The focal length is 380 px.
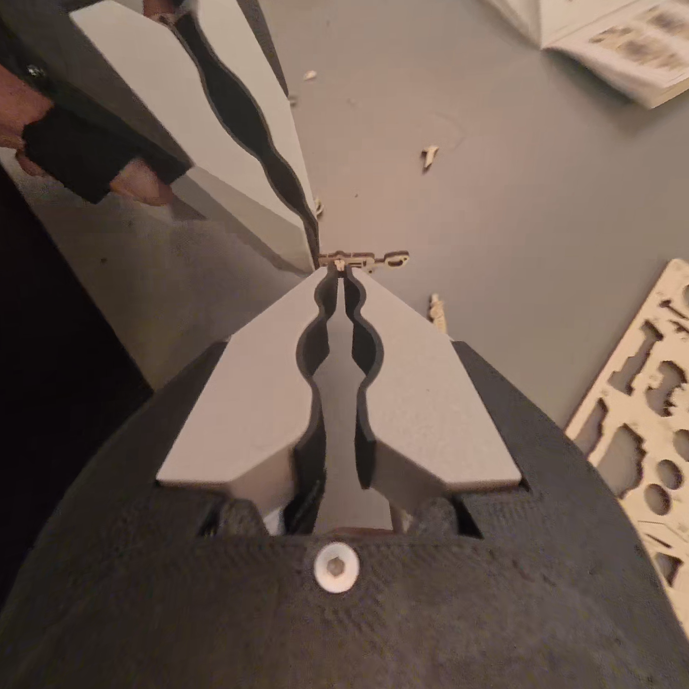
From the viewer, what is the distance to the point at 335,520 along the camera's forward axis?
6.50 inches

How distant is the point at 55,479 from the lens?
0.161m

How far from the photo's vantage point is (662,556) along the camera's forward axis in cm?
17.2

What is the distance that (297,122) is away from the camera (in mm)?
217

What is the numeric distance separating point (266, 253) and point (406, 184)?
11.3 centimetres

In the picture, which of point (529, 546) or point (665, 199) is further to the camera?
point (665, 199)

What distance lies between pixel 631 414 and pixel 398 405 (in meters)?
0.163

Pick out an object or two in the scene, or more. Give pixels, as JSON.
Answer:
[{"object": "strip", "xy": [362, 259]}]

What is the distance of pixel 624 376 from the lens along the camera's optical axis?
19.2 cm

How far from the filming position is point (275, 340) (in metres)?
0.094

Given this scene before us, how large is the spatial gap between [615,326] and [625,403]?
0.041m

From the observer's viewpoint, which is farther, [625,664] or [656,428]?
[656,428]

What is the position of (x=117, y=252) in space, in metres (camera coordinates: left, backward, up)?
(0.114, -0.185, 0.047)

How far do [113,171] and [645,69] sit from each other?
31.2 cm

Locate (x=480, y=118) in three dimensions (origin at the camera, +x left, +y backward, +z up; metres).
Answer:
(-0.087, -0.230, 0.146)

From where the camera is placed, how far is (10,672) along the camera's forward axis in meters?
0.048

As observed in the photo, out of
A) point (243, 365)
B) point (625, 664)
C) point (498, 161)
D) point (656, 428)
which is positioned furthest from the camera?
point (498, 161)

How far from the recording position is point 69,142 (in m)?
0.103
